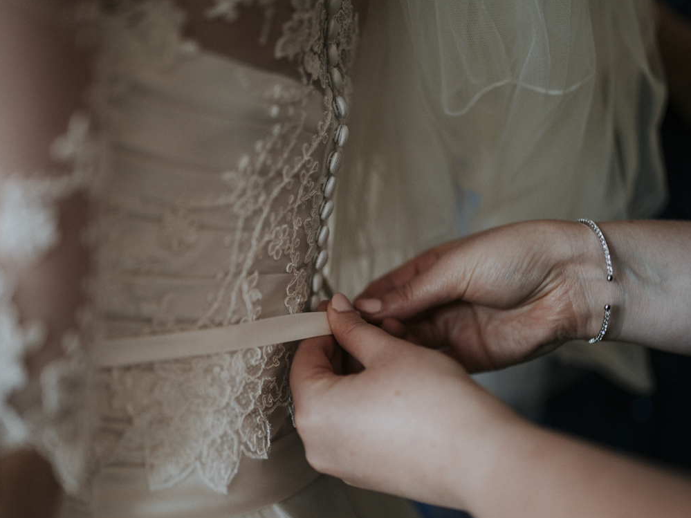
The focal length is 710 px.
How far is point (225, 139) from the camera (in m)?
0.24
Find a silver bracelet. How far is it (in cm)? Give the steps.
Location: (609, 276)
Edges: (595, 222), (603, 338)
Size in the image = sqrt((603 - 595)**2 + (338 - 222)**2) = 116 px
Real size ~ 6.0 cm
Depth = focal length * real size / size in the image = 710 * 6.0 / 116 = 36.7 cm
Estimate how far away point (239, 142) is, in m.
0.25
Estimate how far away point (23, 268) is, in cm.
20.6
